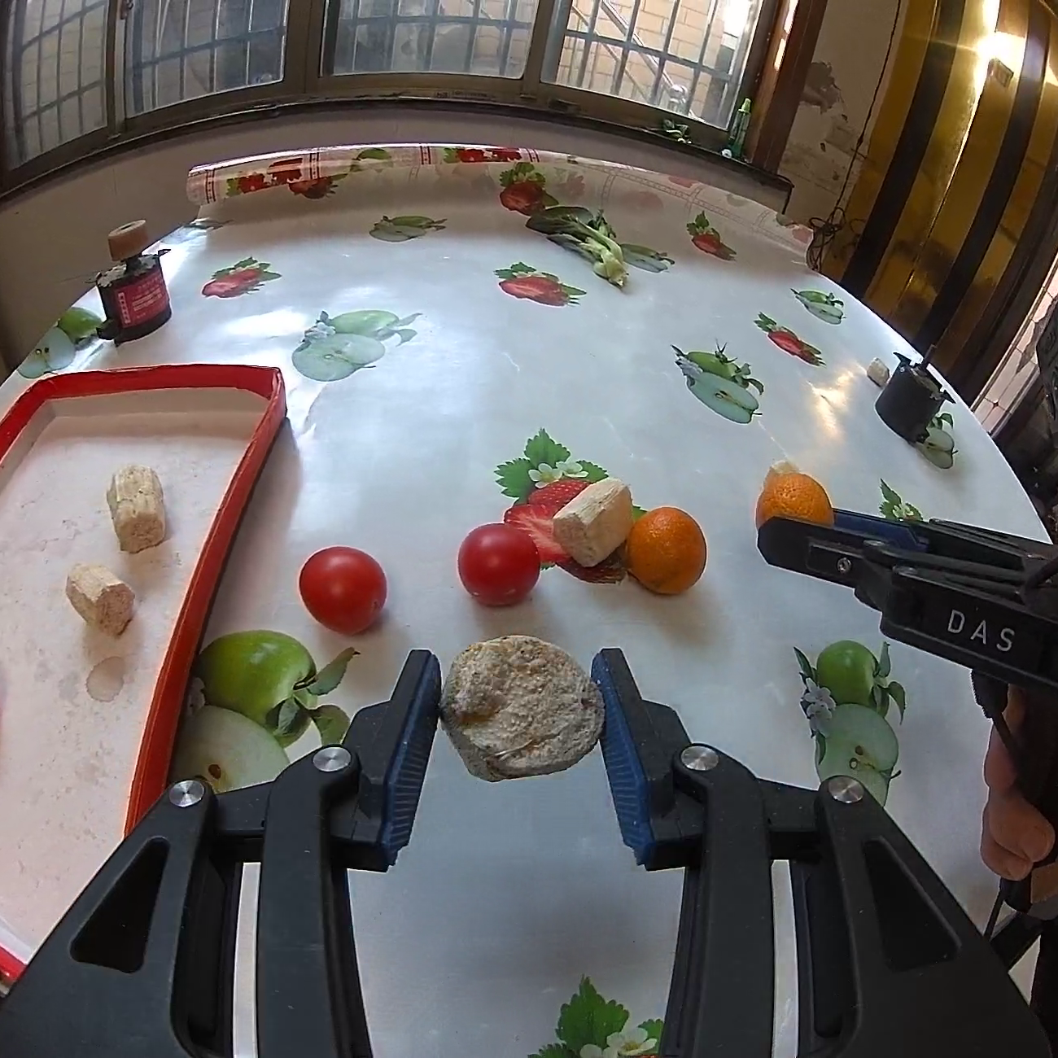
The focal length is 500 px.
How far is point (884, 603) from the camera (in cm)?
11.4
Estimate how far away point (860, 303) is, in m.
0.516
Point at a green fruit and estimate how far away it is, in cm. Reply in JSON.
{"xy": [844, 666], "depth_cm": 20.4}
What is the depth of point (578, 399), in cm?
29.8
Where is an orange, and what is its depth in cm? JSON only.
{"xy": [667, 545], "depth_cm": 19.7}
